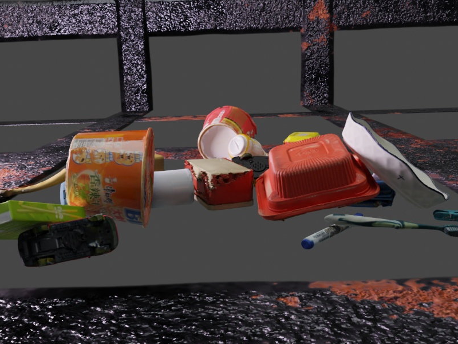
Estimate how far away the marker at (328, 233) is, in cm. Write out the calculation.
Opposite edges: (302, 246), (362, 213)
Physical size across the view ≈ 9.4 cm
Apparent size = √((362 − 302)² + (246 − 213)²) = 68 px
Focal length ≈ 530 px
Depth = focal length × physical size / apparent size = 530 × 9.4 / 68 = 73.3 cm
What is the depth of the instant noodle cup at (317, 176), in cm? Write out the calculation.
Opposite edges: (258, 212), (378, 186)
Physical size across the view ≈ 19.6 cm
Apparent size = √((378 − 258)² + (212 − 186)²) = 123 px
Depth = focal length × physical size / apparent size = 530 × 19.6 / 123 = 84.5 cm
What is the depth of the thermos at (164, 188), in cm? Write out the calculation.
Opposite edges: (59, 201), (193, 186)
Physical size across the view ≈ 22.7 cm
Apparent size = √((193 − 59)² + (201 − 186)²) = 135 px
Depth = focal length × physical size / apparent size = 530 × 22.7 / 135 = 89.1 cm
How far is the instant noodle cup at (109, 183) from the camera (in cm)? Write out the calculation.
Opposite edges: (119, 130), (119, 221)
Physical size across the view ≈ 13.4 cm
Apparent size = 221 − 130 = 91 px
Depth = focal length × physical size / apparent size = 530 × 13.4 / 91 = 78.0 cm
